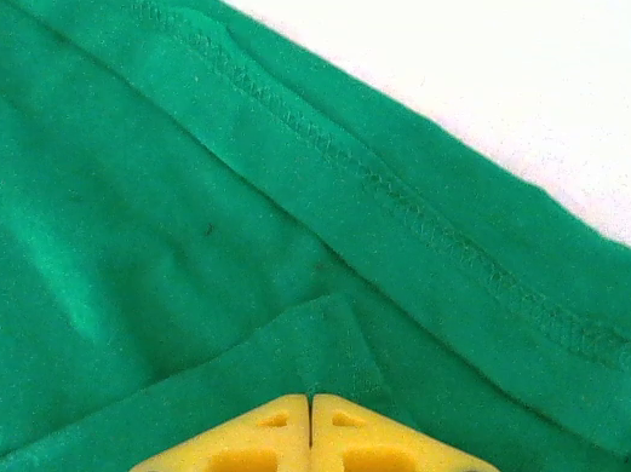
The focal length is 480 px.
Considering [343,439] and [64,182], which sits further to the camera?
[64,182]

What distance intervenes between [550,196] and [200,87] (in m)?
0.083

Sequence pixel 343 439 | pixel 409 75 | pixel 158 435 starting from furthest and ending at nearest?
pixel 409 75 > pixel 158 435 > pixel 343 439

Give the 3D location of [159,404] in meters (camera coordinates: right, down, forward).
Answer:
(-0.031, 0.034, 0.094)

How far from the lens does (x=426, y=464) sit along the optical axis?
0.066 m

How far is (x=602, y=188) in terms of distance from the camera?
105 millimetres

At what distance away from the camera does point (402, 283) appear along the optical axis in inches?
4.05

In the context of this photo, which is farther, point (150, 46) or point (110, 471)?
point (150, 46)

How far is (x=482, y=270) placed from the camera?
0.102 m

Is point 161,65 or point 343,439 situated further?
point 161,65

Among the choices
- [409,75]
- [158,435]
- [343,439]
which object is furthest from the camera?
[409,75]

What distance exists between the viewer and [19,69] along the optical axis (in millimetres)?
118

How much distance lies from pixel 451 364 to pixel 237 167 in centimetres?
6.4

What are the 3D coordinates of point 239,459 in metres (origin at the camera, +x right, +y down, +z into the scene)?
(-0.011, 0.034, 0.070)

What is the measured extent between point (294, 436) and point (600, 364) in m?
0.064

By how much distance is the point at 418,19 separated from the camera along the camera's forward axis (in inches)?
4.45

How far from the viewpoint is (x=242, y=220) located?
0.109 meters

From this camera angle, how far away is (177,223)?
0.109 meters

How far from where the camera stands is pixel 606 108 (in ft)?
0.349

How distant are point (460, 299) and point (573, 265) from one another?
0.025 metres

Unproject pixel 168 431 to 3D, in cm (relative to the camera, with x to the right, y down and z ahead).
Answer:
(-2.9, 3.9, 9.3)

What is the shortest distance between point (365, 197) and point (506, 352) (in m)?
0.044

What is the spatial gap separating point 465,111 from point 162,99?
2.81 inches
